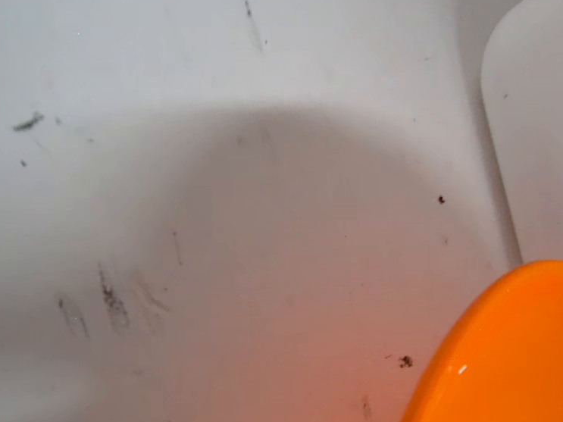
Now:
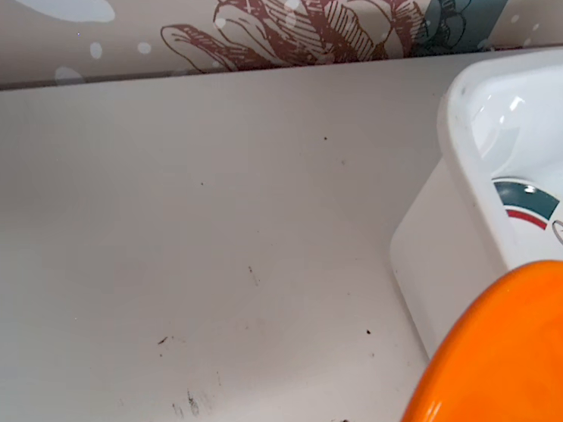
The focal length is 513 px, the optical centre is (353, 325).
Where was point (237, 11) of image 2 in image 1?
out of view
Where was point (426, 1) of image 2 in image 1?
out of view
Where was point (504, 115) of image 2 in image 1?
out of view
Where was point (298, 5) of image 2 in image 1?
out of view
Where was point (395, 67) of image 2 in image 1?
out of view
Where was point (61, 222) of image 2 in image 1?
out of view
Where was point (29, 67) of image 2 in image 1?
out of view
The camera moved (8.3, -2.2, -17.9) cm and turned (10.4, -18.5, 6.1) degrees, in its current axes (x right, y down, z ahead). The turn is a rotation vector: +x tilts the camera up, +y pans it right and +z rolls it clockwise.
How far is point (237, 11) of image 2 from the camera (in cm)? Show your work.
Same point in image 1: out of view, so can't triangulate
Estimated depth ≈ 36.2 cm
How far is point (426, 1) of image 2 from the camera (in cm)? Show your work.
Same point in image 1: out of view, so can't triangulate
Estimated depth ≈ 42.3 cm
